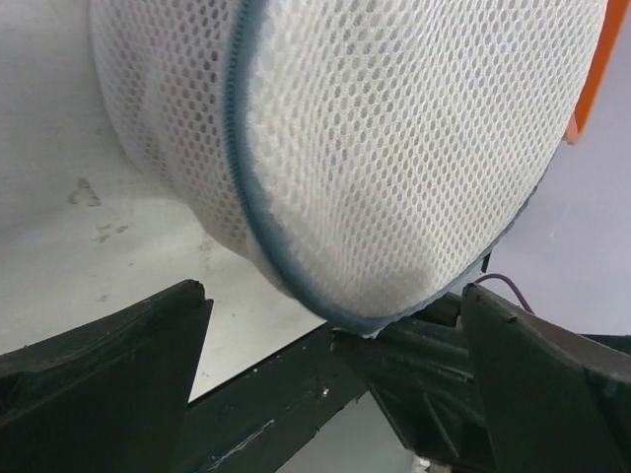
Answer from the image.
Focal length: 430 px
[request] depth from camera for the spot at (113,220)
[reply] It's about 20.2 cm away.
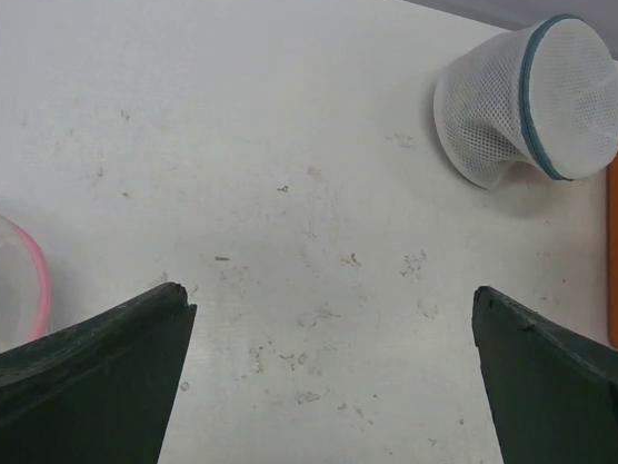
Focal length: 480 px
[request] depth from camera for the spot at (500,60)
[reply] It's about 45.3 cm away.
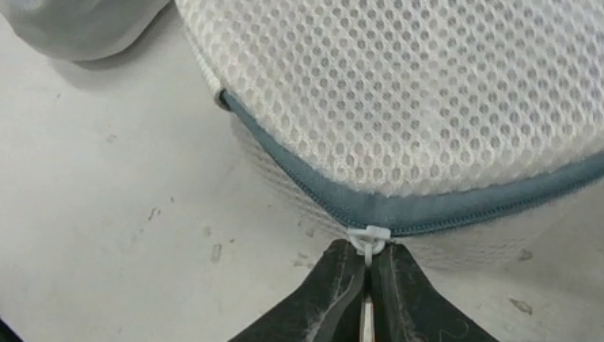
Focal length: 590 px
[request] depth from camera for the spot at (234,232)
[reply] It's about 34.5 cm away.
